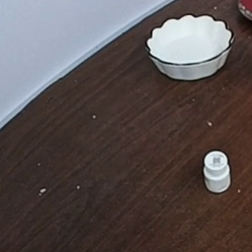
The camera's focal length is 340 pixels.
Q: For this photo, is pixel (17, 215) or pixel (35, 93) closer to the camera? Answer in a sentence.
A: When pixel (17, 215) and pixel (35, 93) are compared by distance to the camera, the closer is pixel (17, 215).
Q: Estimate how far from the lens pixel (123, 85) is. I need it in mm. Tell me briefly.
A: Pixel (123, 85) sits 562mm from the camera.
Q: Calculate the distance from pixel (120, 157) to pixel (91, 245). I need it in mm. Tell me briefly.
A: Taking depth into account, pixel (120, 157) and pixel (91, 245) are 129mm apart.
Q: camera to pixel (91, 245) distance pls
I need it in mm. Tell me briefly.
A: The camera sees pixel (91, 245) at a depth of 395mm.
